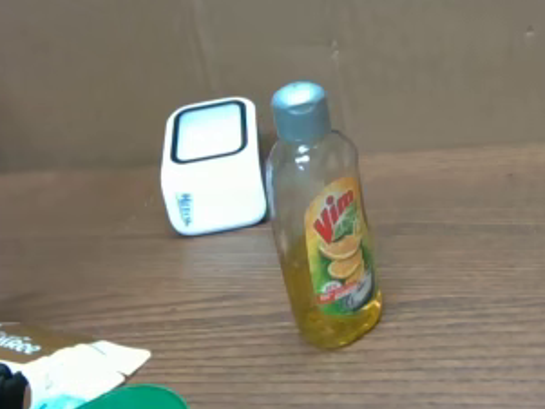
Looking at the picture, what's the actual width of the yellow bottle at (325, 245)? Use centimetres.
My estimate is 5.5 centimetres.
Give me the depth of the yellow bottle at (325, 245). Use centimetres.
Roughly 34.2 centimetres.
